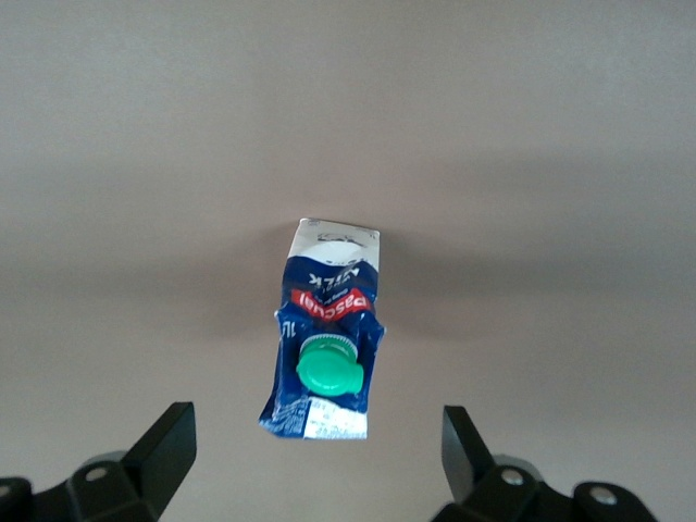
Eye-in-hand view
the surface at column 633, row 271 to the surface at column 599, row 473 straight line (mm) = 259
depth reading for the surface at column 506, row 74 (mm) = 342
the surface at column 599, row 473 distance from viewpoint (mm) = 492
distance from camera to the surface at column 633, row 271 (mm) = 400
